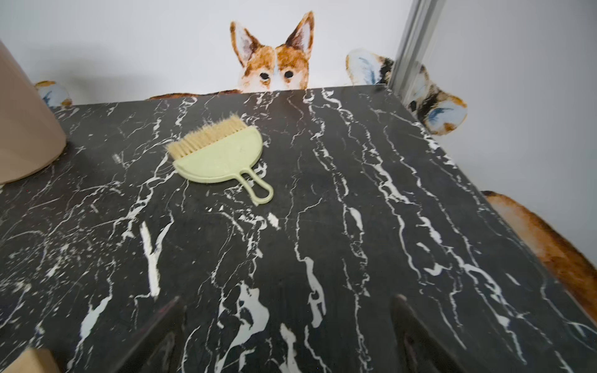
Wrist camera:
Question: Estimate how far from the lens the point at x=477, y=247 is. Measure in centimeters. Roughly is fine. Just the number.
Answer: 20

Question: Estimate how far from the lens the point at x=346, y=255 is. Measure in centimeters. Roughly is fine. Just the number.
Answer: 19

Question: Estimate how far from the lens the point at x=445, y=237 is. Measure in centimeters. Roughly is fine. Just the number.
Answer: 20

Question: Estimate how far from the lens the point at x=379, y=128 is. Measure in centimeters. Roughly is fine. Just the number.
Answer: 32

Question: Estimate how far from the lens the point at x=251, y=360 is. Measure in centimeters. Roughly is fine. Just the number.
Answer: 15

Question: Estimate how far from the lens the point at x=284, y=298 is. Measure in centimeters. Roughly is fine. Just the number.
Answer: 17

